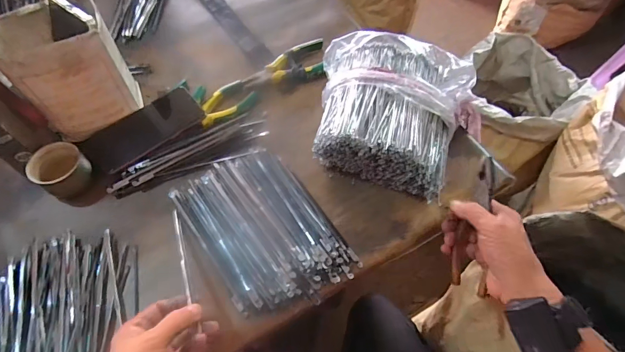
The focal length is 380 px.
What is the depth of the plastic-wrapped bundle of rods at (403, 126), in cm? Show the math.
Edge pixels: (324, 51), (471, 99)
Physical size: about 21.3 cm
Size in the image = sqrt((471 - 324)^2 + (99 - 51)^2) = 155 px
Depth = focal length * physical size / size in the image = 380 * 21.3 / 155 = 52.2 cm
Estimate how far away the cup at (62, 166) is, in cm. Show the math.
Edge pixels: (25, 170), (91, 170)
Physical size: about 8.7 cm
Size in the image = 91 - 25 = 66 px
Depth = focal length * physical size / size in the image = 380 * 8.7 / 66 = 50.1 cm
